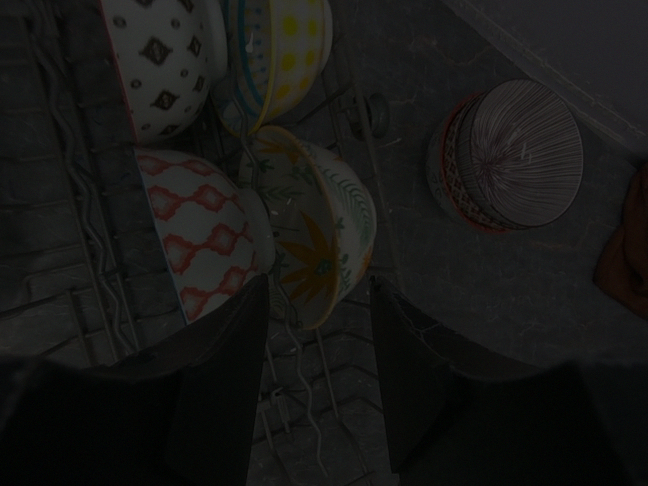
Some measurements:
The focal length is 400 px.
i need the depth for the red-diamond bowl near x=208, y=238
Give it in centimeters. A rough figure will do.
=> 17 cm.
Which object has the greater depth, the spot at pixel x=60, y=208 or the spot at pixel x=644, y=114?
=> The spot at pixel x=644, y=114.
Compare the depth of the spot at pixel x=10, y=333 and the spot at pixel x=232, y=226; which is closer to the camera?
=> The spot at pixel x=232, y=226.
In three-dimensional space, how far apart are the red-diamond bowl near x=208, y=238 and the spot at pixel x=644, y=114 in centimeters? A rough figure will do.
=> 52 cm.
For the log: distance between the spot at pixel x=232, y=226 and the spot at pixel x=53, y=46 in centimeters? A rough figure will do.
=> 19 cm.
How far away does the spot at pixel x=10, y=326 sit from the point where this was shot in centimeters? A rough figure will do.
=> 24 cm.
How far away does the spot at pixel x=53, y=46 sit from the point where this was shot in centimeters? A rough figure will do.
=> 25 cm.
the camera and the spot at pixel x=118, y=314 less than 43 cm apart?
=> Yes.
